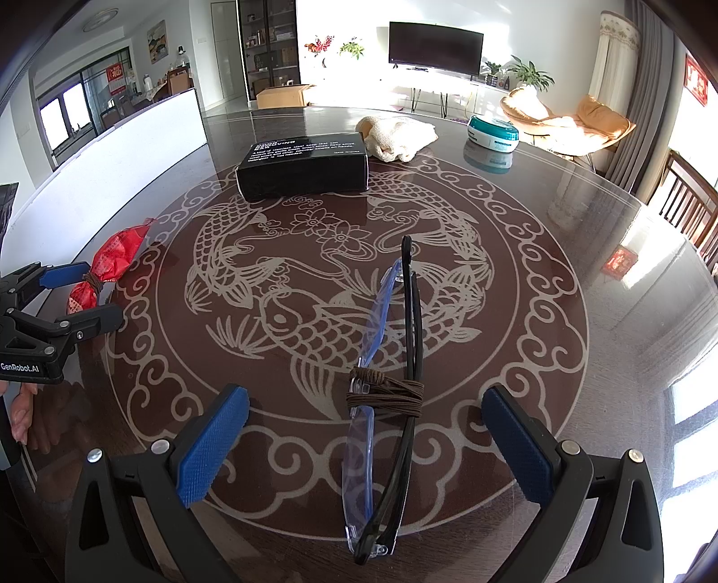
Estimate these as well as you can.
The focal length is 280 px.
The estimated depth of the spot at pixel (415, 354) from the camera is 125 mm.
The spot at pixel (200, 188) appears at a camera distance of 231 mm.
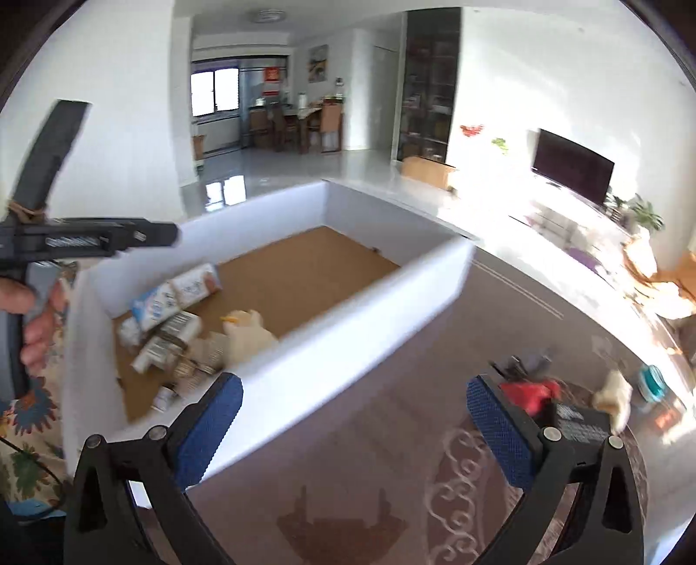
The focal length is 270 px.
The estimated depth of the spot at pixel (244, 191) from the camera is 2283 mm.
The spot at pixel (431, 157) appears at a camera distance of 2791 mm.
